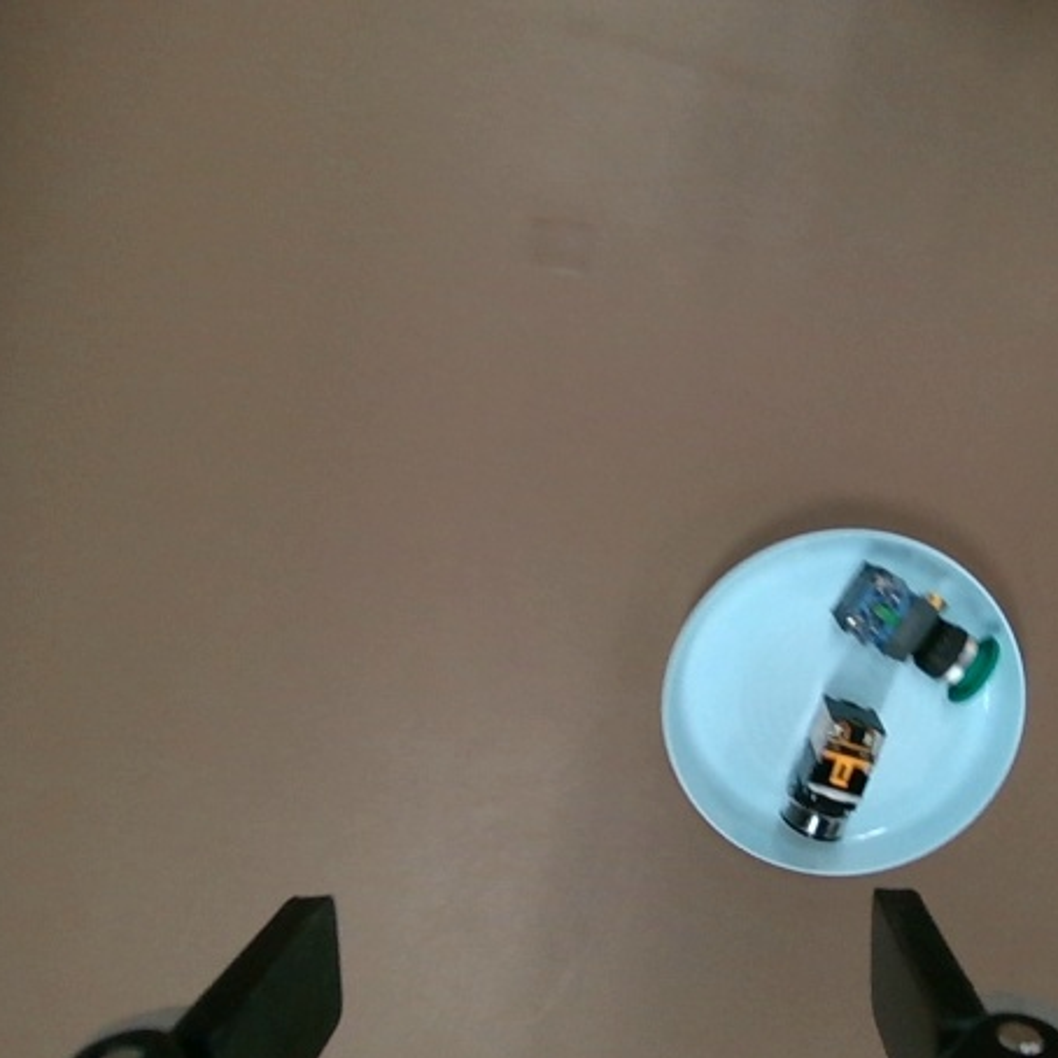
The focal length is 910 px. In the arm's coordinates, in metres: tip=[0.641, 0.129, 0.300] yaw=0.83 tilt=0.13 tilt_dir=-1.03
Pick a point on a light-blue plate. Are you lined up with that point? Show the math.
Light-blue plate: at (756, 658)
Spot straight below the gripper: (668, 566)
Offset right in the picture ≈ 0.045 m
Offset up in the picture ≈ -0.049 m
Picture right, in the arm's axes = (cos(yaw), sin(yaw)) = (cos(0.83), sin(0.83)) = (0.675, 0.738)
Picture up, in the arm's axes = (-sin(yaw), cos(yaw)) = (-0.738, 0.675)
Move = offset right × picture right + offset up × picture up = 0.045 × (0.675, 0.738) + (-0.049) × (-0.738, 0.675) = (0.067, 0.000) m
Goal = tip + move = (0.641, 0.129) + (0.067, 0.000) = (0.708, 0.129) m
Distance to move = √(0.067² + 0.000²) = 0.067 m
Lined up (within 0.02 m)? 0.067 ≥ 0.02, so no
